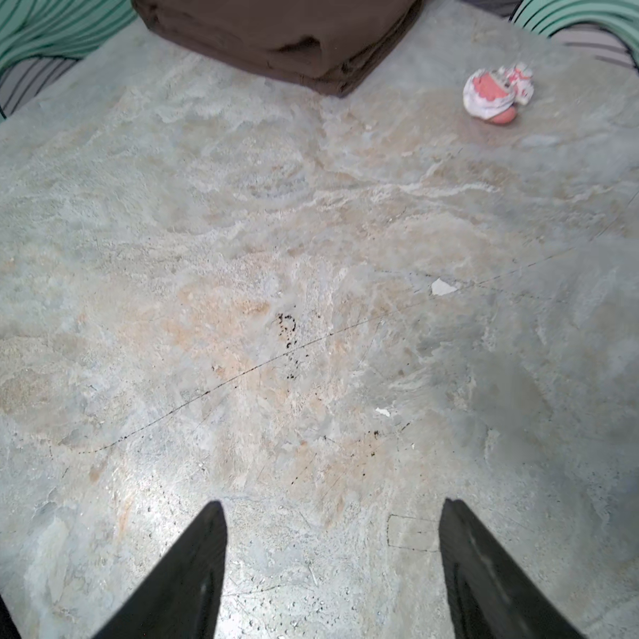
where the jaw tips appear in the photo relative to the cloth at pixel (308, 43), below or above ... Below
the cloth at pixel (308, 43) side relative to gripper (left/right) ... Left
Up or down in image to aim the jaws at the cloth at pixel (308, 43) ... Up
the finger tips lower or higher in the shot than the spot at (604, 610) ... Higher
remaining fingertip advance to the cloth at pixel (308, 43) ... 389 mm
